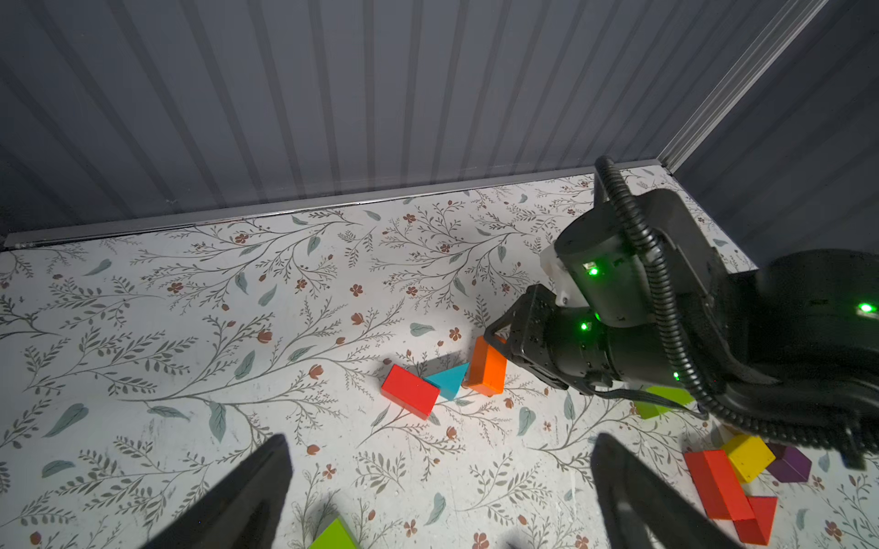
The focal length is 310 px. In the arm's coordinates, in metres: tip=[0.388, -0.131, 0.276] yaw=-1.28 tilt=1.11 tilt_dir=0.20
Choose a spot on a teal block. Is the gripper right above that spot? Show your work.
Teal block: at (447, 380)
Spot straight below the gripper: (397, 493)
Offset right in the image ≈ 0.046 m
Offset up in the image ≈ 0.096 m
Image right, in the arm's axes = (cos(yaw), sin(yaw)) = (cos(-1.28), sin(-1.28)) = (0.287, -0.958)
Image up, in the arm's axes = (-sin(yaw), cos(yaw)) = (0.958, 0.287)
Move = offset right × image right + offset up × image up = 0.046 × (0.287, -0.958) + 0.096 × (0.958, 0.287) = (0.105, -0.017) m
Goal = tip + move = (0.388, -0.131) + (0.105, -0.017) = (0.493, -0.148) m
Length of the move = √(0.105² + (-0.017)²) = 0.106 m
Lined up (within 0.02 m)? 0.106 ≥ 0.02, so no
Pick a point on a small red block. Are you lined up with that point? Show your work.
Small red block: at (407, 390)
Spot straight below the gripper: (397, 493)
Offset right in the image ≈ 0.004 m
Offset up in the image ≈ 0.086 m
Image right, in the arm's axes = (cos(yaw), sin(yaw)) = (cos(-1.28), sin(-1.28)) = (0.287, -0.958)
Image up, in the arm's axes = (-sin(yaw), cos(yaw)) = (0.958, 0.287)
Move = offset right × image right + offset up × image up = 0.004 × (0.287, -0.958) + 0.086 × (0.958, 0.287) = (0.084, 0.021) m
Goal = tip + move = (0.388, -0.131) + (0.084, 0.021) = (0.472, -0.110) m
Length of the move = √(0.084² + 0.021²) = 0.087 m
Lined up (within 0.02 m)? 0.087 ≥ 0.02, so no
